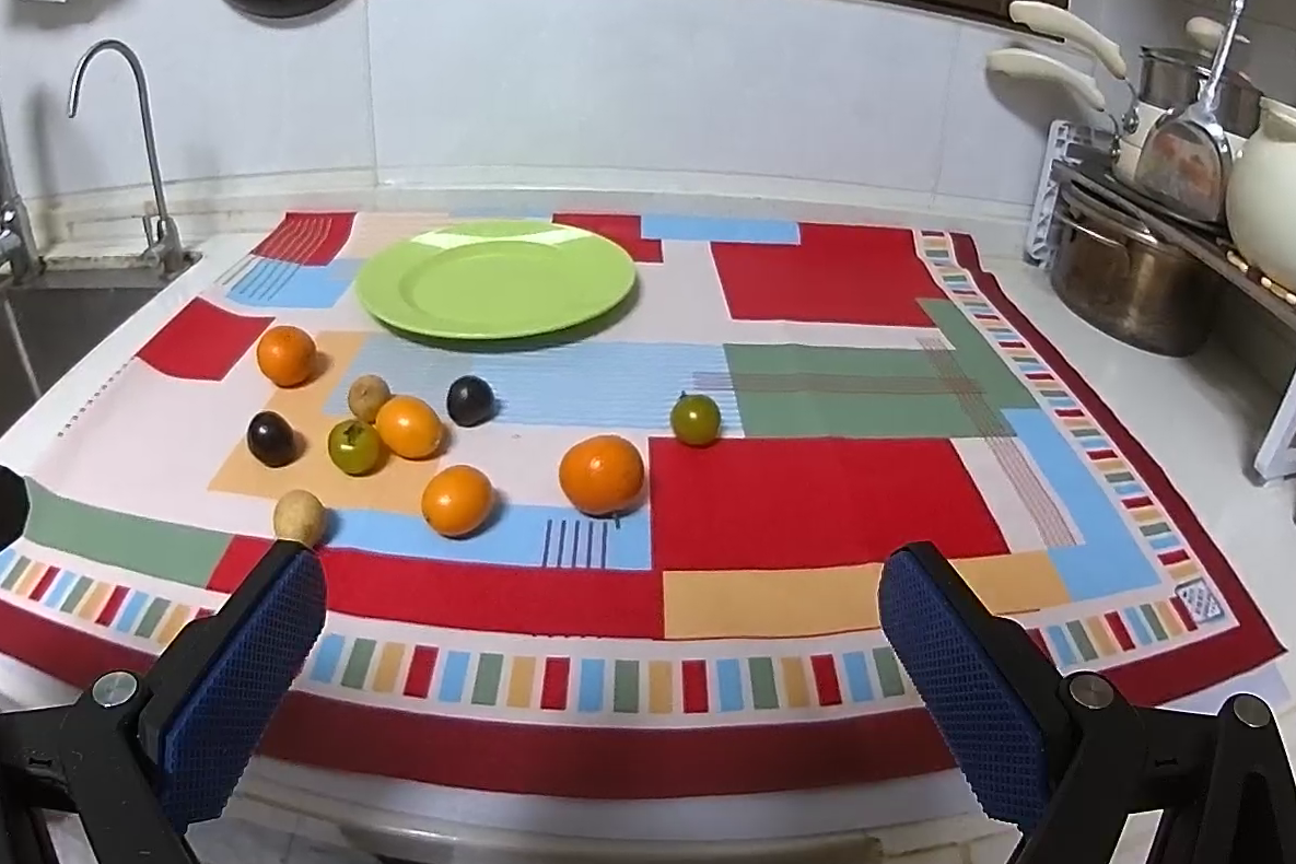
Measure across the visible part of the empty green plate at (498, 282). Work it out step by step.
Physical span ≈ 22.0 cm
Edges: (354, 281), (637, 281)
Span in pixels = 637 - 354 = 283 px
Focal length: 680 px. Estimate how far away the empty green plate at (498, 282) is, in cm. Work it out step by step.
Depth = focal length * physical span / span in pixels = 680 * 22.0 / 283 = 52.9 cm
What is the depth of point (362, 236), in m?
0.625
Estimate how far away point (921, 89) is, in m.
0.584
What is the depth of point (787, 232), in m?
0.631
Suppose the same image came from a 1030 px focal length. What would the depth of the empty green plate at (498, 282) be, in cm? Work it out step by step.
Depth = focal length * physical span / span in pixels = 1030 * 22.0 / 283 = 80.1 cm
